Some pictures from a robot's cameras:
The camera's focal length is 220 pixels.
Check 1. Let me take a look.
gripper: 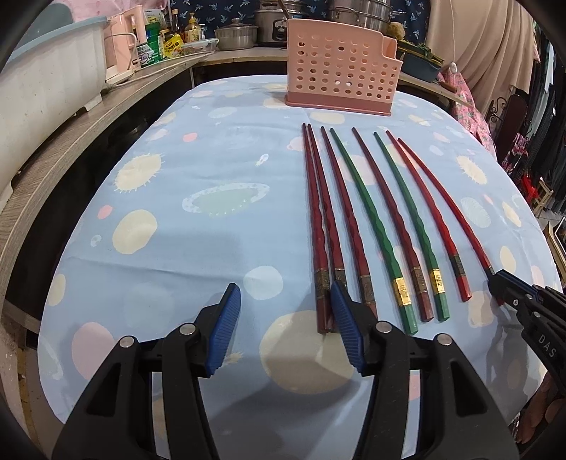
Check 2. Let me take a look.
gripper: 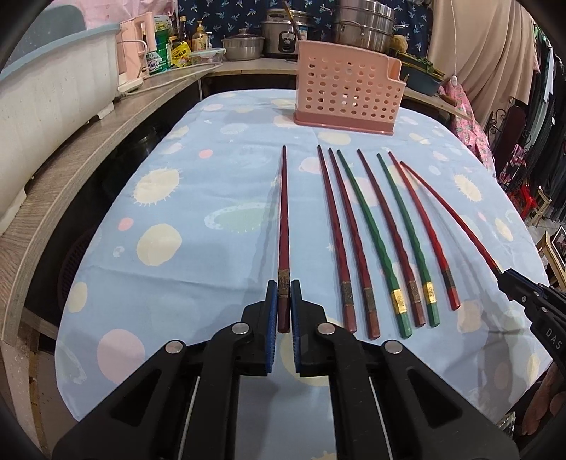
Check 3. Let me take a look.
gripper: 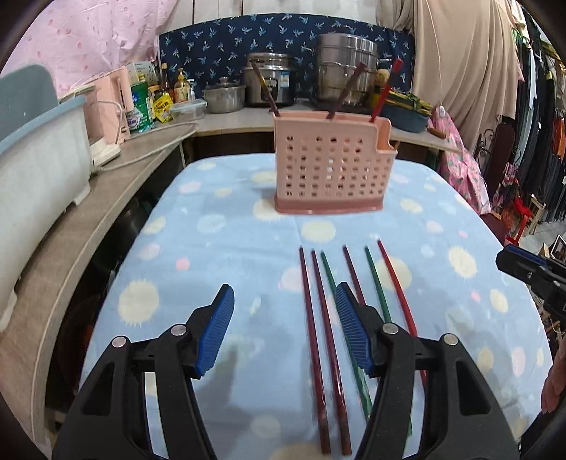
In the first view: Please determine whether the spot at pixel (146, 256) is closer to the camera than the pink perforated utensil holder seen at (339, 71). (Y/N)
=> Y.
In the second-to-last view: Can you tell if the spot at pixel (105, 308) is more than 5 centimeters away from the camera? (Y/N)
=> Y.
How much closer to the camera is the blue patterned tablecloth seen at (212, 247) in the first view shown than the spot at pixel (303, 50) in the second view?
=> 9.0 centimeters.
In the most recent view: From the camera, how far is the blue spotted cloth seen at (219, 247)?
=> Approx. 28.2 centimeters.
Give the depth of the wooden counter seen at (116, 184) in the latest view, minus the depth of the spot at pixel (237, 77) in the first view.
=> -14.4 centimeters.
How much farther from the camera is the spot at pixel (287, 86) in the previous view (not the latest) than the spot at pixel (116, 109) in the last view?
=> 20.2 centimeters.
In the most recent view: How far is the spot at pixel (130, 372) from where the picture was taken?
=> Approx. 4.9 centimeters.
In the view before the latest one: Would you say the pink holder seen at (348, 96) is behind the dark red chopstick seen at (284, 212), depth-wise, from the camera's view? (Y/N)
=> Y.
